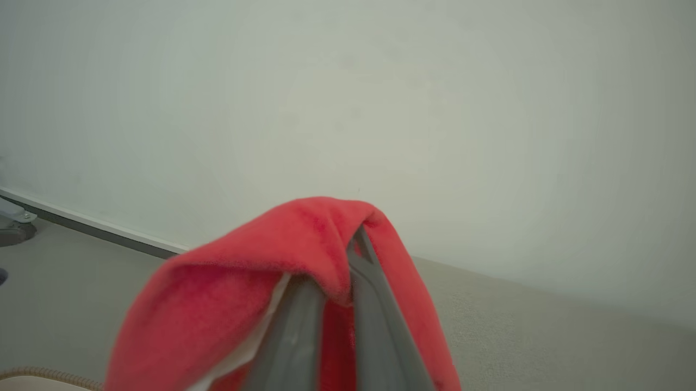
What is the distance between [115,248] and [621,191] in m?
1.274

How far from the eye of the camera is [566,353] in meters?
0.354

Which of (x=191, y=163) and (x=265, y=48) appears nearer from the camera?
(x=265, y=48)

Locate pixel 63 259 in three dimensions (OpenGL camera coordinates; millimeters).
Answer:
(-757, -120, -664)

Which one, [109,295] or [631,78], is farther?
[109,295]

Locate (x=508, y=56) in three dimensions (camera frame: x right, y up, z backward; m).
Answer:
(0.289, 0.286, -0.463)

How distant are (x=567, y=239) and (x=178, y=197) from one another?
3.164 ft

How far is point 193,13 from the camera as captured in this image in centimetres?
51.3

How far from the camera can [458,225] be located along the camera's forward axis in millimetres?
615

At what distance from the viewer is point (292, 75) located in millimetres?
536

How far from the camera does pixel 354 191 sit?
0.618m

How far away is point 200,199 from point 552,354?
78.6 cm

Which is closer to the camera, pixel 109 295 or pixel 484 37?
pixel 484 37

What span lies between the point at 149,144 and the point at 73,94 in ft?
0.754

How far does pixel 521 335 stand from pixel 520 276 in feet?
1.066

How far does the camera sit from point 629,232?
550 mm

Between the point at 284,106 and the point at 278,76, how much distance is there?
0.057 m

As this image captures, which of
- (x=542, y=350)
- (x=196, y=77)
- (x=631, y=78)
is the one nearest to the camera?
(x=542, y=350)

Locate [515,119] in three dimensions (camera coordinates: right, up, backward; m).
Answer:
(0.326, 0.186, -0.505)

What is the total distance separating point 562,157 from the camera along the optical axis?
1.697 feet

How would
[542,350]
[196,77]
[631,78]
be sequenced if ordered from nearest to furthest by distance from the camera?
1. [542,350]
2. [631,78]
3. [196,77]

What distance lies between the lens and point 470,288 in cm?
45.2

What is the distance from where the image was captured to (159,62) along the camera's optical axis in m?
0.563
